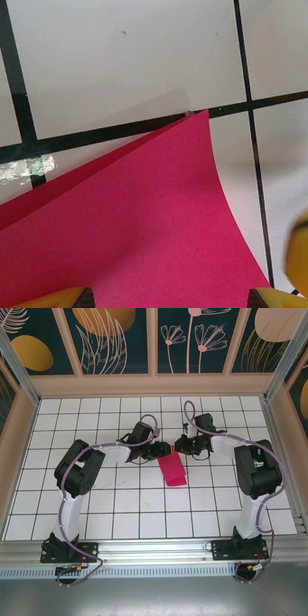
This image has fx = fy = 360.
The paper near (141, 263) — how far ahead of the fingertips along the approach axis?
=> 1.8 centimetres
